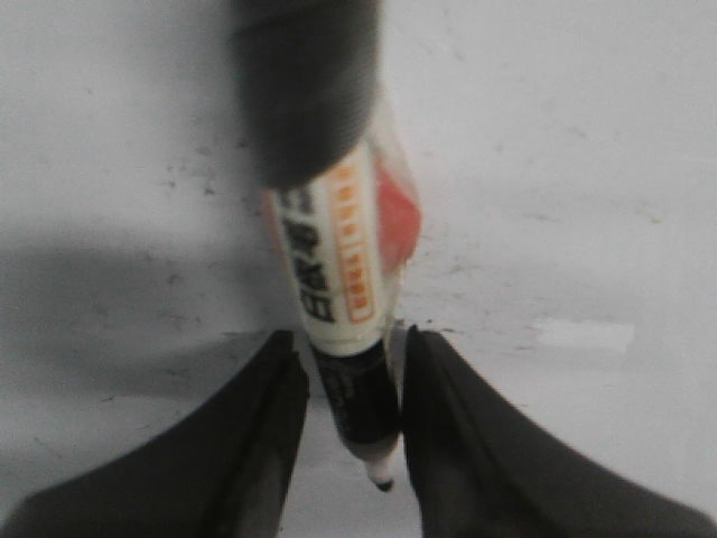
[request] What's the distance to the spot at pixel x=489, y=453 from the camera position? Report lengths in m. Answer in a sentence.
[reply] The spot at pixel x=489, y=453 lies at roughly 0.072 m from the camera.
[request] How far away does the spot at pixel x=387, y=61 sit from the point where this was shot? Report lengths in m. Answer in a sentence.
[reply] From the look of it, the spot at pixel x=387, y=61 is 0.098 m from the camera.
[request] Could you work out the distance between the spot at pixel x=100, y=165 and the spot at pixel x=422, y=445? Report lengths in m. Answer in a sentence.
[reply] The spot at pixel x=100, y=165 and the spot at pixel x=422, y=445 are 0.082 m apart.
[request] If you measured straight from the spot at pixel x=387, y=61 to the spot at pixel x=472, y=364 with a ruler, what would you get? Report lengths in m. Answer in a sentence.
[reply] The distance separating the spot at pixel x=387, y=61 and the spot at pixel x=472, y=364 is roughly 0.075 m.
